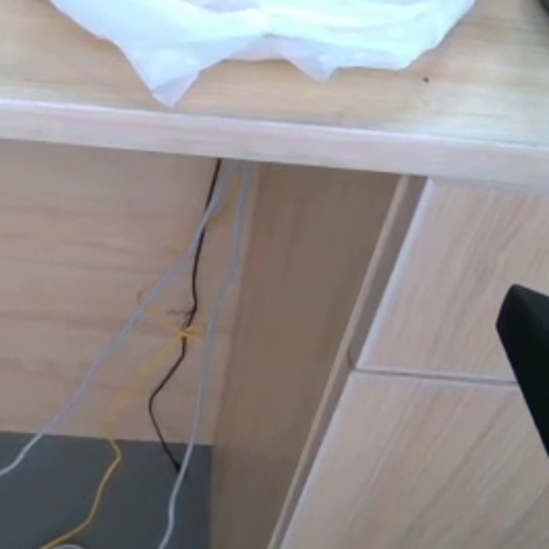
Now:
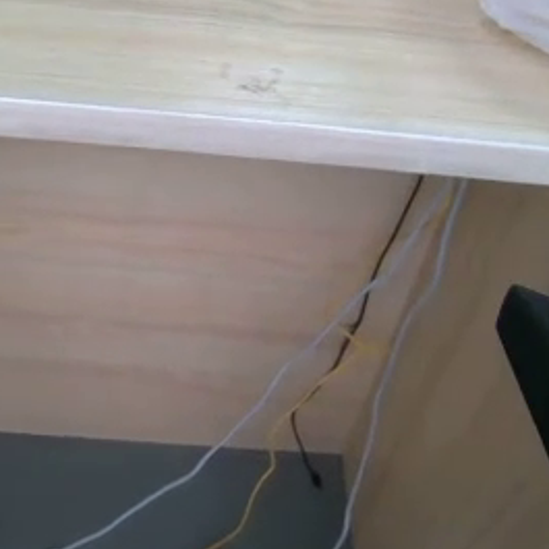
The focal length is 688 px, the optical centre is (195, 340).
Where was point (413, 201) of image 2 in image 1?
[215, 185]
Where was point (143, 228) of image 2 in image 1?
out of view
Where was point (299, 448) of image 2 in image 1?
[158, 438]
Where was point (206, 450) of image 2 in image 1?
[71, 440]
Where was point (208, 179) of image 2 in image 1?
[7, 161]
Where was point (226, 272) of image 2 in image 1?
[49, 258]
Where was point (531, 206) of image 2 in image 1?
[281, 184]
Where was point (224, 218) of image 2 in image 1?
[34, 202]
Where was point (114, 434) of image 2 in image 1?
out of view
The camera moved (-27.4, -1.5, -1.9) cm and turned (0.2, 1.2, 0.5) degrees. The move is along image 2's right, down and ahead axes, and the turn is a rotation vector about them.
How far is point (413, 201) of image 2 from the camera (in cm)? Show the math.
Same point in image 1: (215, 185)
Lens distortion: small
With the camera's turn undone = (215, 185) rotated by (-0.2, -1.2, -0.5) degrees = (199, 187)
Shift in x = 199 - 413 = -214 px
Pixels from centre = 199 - 195 = 4 px
Depth = (focal length * move right - pixels from centre * move ahead) / shift = (688 * (-27.4) - 4 * (-1.9)) / (-214) = (-18851.2 - (-7.6)) / (-214) = -18843.6 / (-214) = 88.1 cm
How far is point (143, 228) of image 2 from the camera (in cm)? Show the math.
Same point in image 1: out of view, so can't triangulate
Estimated depth: about 93.5 cm
